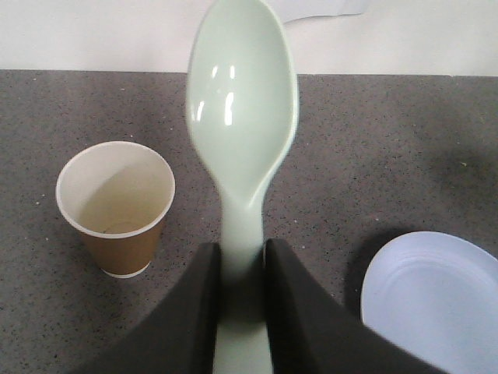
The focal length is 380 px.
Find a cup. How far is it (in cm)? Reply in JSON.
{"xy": [114, 188], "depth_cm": 36.3}
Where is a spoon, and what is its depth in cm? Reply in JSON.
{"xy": [243, 100], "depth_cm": 13.3}
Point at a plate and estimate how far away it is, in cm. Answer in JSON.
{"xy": [429, 292], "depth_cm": 43.6}
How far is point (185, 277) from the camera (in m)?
0.09
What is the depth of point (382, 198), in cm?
51.3
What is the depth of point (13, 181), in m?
0.43
